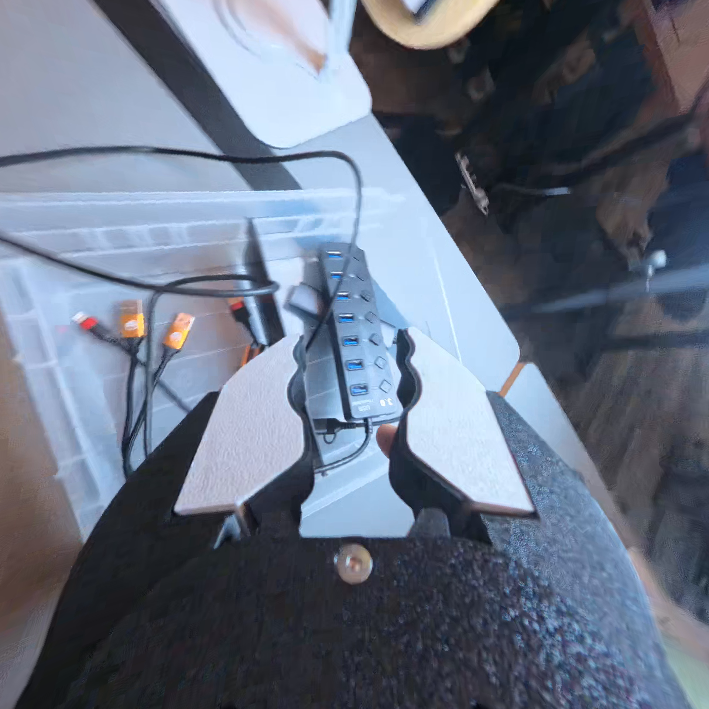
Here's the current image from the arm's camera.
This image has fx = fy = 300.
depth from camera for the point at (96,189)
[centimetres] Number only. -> 23.8
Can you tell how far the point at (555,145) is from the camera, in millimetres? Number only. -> 1474
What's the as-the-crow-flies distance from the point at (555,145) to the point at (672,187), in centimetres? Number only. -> 59.3
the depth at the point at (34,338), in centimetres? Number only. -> 18.1
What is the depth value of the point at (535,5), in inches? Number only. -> 58.4
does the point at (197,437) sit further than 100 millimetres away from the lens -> No.
